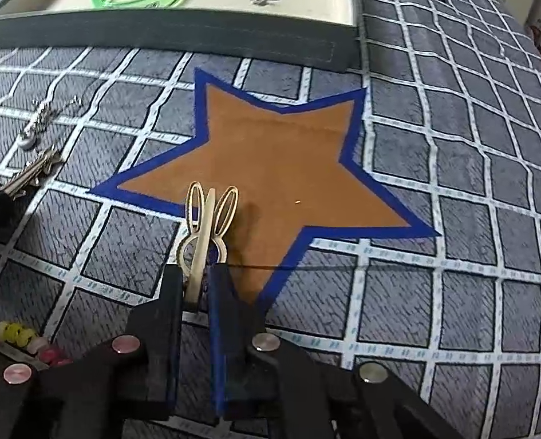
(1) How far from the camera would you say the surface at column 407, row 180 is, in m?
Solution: Approx. 0.174 metres.
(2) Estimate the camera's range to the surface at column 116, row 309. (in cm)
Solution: Approx. 13.0 centimetres.
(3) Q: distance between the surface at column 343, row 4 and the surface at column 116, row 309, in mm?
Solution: Approx. 253 millimetres.
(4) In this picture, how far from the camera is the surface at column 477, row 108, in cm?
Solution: Approx. 21.1 centimetres.
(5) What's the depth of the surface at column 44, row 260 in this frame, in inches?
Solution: Approx. 5.3 inches.
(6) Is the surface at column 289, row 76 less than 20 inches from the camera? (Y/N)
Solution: Y.
